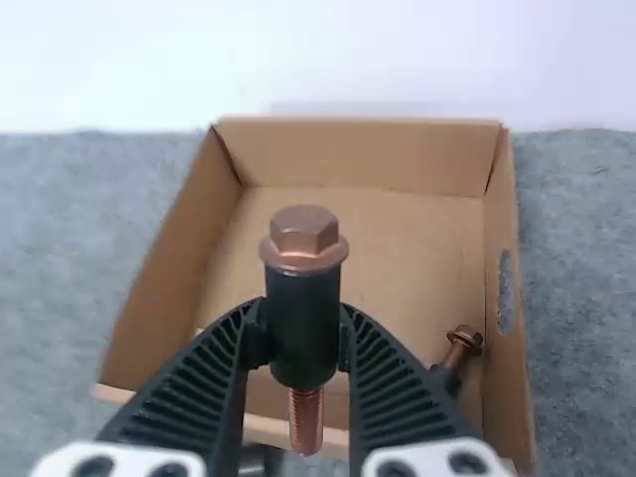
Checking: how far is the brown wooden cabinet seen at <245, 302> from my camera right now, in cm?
Not in view.
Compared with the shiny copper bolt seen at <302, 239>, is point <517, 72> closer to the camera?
No.
